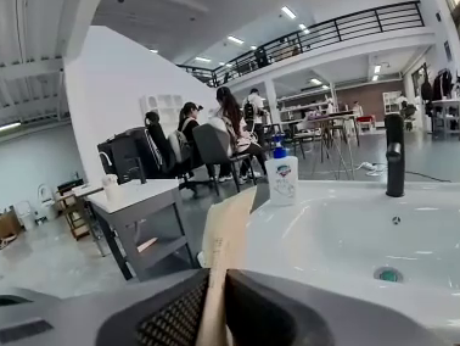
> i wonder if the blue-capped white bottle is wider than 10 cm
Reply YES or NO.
NO.
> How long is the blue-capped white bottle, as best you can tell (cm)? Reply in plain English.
It's about 14.1 cm long.
